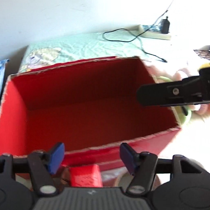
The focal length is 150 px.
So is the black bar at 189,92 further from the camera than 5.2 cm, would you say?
Yes

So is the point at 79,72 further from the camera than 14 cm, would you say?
Yes

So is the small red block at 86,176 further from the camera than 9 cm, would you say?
Yes

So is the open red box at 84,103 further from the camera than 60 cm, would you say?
No

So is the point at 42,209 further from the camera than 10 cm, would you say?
No

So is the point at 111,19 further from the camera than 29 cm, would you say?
Yes

